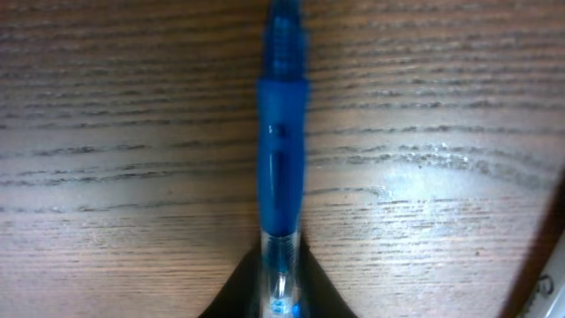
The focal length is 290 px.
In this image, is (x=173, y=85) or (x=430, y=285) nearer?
(x=173, y=85)

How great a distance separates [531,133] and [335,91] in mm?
52

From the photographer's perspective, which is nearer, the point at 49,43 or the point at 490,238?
the point at 49,43

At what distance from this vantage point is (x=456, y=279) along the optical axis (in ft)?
0.324

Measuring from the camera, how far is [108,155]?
7.9 cm

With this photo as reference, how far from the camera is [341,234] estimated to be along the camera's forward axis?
9.0 centimetres

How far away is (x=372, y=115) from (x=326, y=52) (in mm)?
20

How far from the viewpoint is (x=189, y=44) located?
0.212 feet

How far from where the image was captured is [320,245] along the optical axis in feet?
0.305

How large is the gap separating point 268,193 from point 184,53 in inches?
1.59

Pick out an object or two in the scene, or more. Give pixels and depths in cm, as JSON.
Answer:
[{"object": "blue pen", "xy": [281, 150], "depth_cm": 7.2}]

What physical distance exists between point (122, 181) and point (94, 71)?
0.104 ft

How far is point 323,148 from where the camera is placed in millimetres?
77

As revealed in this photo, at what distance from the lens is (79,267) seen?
0.102 m

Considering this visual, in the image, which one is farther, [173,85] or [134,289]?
[134,289]

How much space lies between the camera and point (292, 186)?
7.7cm

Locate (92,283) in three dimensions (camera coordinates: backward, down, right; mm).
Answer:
(-107, 47, -71)

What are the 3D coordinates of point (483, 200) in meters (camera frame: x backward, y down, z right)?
(-0.082, 0.012, 0.059)
